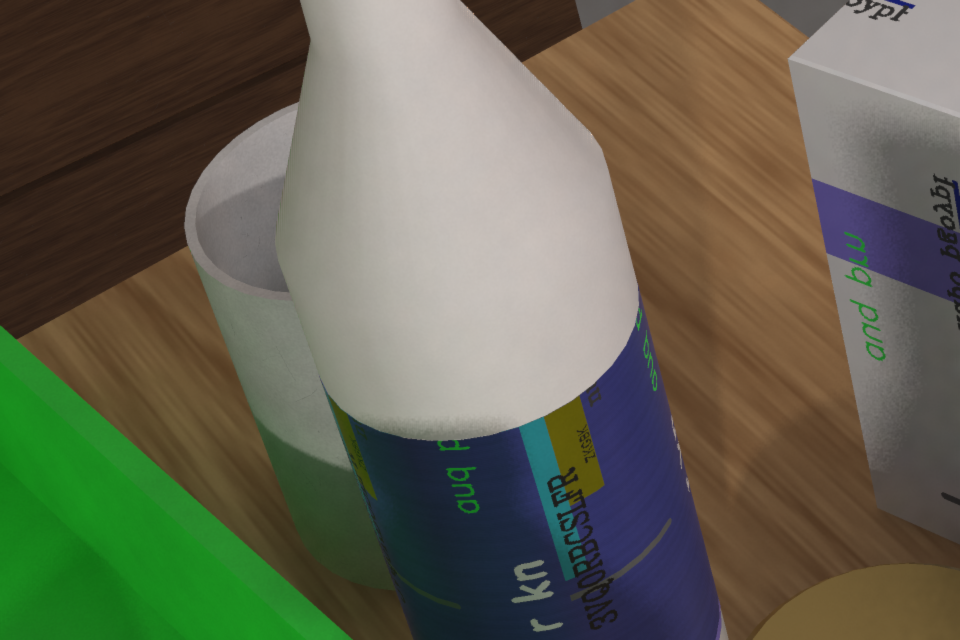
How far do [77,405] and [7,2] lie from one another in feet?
2.766

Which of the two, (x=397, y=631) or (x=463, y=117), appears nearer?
(x=463, y=117)

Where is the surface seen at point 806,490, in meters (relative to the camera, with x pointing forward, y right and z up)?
(0.855, 0.090, -0.047)

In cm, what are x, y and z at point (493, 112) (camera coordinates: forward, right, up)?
(65.0, 0.3, 4.4)

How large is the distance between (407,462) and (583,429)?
0.040m

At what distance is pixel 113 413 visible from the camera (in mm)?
944

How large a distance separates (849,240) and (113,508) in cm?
21.8

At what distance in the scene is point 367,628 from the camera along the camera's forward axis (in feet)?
2.800

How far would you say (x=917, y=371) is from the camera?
78.7 centimetres

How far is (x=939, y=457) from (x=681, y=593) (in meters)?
0.102

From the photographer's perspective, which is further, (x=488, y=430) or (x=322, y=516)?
(x=322, y=516)

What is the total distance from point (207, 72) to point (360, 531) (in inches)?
35.55

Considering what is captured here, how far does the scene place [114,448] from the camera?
81.8cm

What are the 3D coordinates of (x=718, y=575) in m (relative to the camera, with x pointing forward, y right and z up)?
(0.839, 0.065, -0.069)

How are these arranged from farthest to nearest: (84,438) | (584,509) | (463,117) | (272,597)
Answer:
(84,438), (272,597), (584,509), (463,117)

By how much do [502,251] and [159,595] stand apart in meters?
0.243

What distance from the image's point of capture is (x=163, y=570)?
0.836 meters

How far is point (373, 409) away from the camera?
68.3cm

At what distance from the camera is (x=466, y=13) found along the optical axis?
0.652m

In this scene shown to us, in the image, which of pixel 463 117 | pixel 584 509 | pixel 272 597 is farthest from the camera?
pixel 272 597

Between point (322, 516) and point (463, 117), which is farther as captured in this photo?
point (322, 516)

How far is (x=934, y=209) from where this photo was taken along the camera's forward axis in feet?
2.423

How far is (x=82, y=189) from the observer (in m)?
1.739
